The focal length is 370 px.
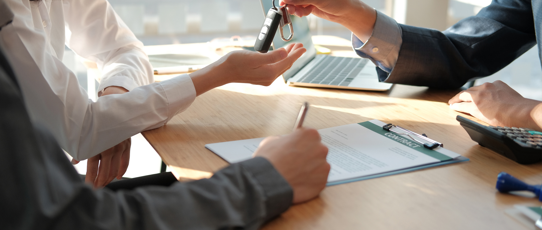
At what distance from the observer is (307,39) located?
1.30 meters

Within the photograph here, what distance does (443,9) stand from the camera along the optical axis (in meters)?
2.63

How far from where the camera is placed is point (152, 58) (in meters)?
1.30

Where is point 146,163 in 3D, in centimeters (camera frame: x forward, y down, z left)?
(179, 23, 60)

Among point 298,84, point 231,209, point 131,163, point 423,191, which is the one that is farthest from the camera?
point 131,163

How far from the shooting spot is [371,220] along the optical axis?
0.44 meters

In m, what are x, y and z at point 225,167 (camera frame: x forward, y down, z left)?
(0.47, 0.07, 0.06)

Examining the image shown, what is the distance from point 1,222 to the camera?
1.09ft

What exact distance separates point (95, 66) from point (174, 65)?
233mm

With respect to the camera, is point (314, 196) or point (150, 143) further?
point (150, 143)

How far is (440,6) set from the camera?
2.62 metres

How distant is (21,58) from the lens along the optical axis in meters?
0.61

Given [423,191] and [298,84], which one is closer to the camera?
[423,191]

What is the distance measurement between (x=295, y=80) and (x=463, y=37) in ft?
1.54

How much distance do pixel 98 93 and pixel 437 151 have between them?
28.3 inches

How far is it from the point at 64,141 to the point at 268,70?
42 centimetres

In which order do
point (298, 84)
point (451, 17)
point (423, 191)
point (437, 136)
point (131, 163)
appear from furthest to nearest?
1. point (451, 17)
2. point (131, 163)
3. point (298, 84)
4. point (437, 136)
5. point (423, 191)

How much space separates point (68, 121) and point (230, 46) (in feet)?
2.67

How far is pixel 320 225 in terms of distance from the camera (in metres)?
0.43

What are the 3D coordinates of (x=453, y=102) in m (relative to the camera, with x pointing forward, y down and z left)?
(0.86, -0.03, -0.42)

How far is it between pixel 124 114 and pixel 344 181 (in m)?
0.44

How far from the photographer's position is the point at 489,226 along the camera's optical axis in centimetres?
43

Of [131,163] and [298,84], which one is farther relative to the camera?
[131,163]
